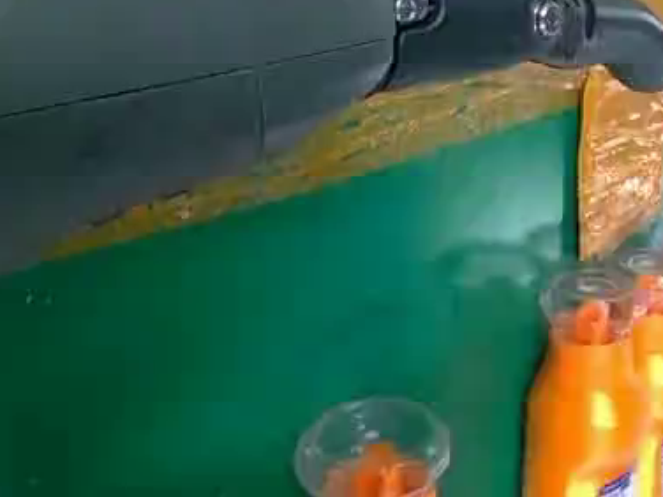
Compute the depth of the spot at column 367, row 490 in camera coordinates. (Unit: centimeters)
32.3 cm
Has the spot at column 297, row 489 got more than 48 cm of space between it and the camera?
No
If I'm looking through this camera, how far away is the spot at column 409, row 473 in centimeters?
32.5 cm
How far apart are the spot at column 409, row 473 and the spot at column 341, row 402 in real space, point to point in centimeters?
4.9 cm
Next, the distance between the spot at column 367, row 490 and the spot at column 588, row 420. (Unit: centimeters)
17.3 cm
